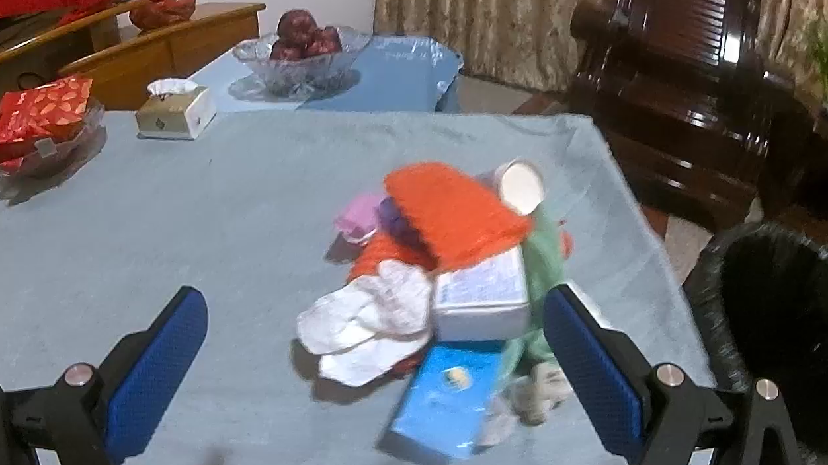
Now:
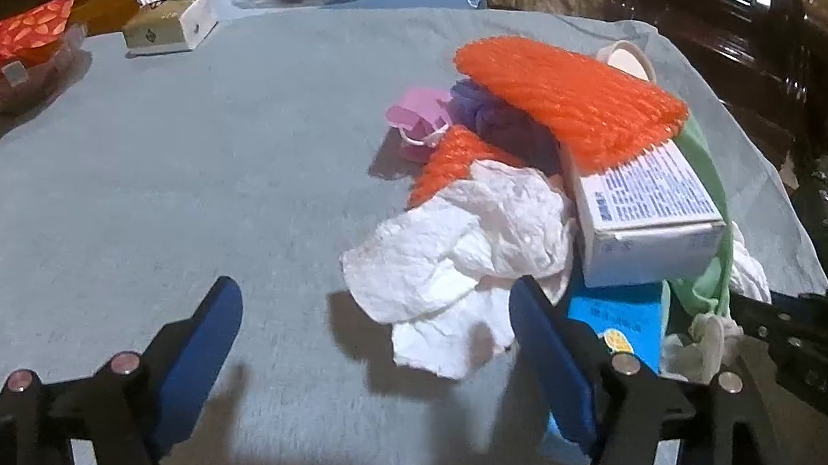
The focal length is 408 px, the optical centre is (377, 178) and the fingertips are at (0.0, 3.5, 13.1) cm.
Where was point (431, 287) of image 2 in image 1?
[343, 335]
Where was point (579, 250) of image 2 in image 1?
[438, 318]
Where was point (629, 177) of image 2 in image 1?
[471, 274]
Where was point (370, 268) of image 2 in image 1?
[311, 324]
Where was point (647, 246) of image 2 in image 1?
[471, 318]
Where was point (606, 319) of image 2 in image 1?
[455, 361]
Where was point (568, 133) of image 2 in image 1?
[433, 247]
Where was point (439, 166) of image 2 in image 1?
[363, 261]
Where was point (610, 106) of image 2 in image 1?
[465, 228]
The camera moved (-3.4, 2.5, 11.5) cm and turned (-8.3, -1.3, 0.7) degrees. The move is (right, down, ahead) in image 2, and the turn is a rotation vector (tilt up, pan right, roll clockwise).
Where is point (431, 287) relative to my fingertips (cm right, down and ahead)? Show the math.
Same point in image 1: (343, 335)
Lens distortion: small
With the camera's turn undone = (343, 335) rotated by (8.3, 1.3, -0.7) degrees = (355, 270)
Shift in x = 355 - 431 = -76 px
Pixels from centre = 355 - 377 = -22 px
Depth = (focal length * move right - pixels from centre * move ahead) / shift = (408 * (-3.4) - (-22) * 11.5) / (-76) = (-1387.2 - (-253)) / (-76) = -1134.2 / (-76) = 14.9 cm
Right of the camera = (x - centre x) * depth / focal length = (431 - 377) * 14.9 / 408 = 2.0 cm
Down from the camera = (y - centre y) * depth / focal length = (287 - 178) * 14.9 / 408 = 4.0 cm
From the fingertips = (right, down, depth) - fingertips = (2.0, 4.0, 14.9) - (0.0, 3.5, 13.1) = (2.0, 0.5, 1.8) cm
Is that point where the fingertips would close? no
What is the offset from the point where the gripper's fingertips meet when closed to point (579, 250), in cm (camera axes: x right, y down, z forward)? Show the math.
Same point in image 1: (438, 318)
Lens distortion: too large to triangulate
Depth ~ 14.8 cm
Right of the camera ~ 8.1 cm
Down from the camera ~ 2.9 cm
From the fingertips = (right, down, depth) - fingertips = (8.1, 2.9, 14.8) - (0.0, 3.5, 13.1) = (8.1, -0.6, 1.7) cm
Is that point where the fingertips would close? no
